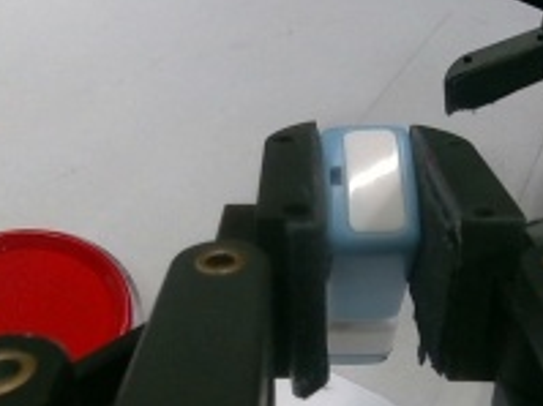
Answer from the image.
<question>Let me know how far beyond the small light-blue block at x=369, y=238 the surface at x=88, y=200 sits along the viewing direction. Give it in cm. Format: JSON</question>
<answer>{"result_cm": 15.7}</answer>
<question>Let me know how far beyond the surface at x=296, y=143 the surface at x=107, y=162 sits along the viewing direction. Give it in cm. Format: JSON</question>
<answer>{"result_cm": 16.4}</answer>
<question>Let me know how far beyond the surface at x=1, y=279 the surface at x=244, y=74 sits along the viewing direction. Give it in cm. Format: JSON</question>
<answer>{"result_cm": 11.7}</answer>
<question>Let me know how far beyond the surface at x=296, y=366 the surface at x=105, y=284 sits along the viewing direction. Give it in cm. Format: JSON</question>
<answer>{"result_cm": 12.3}</answer>
